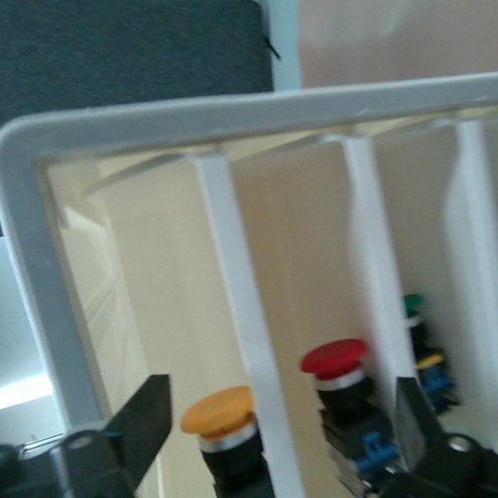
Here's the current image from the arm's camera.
(1) Am I closer to the drawer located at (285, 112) or to the button?
Solution: the button
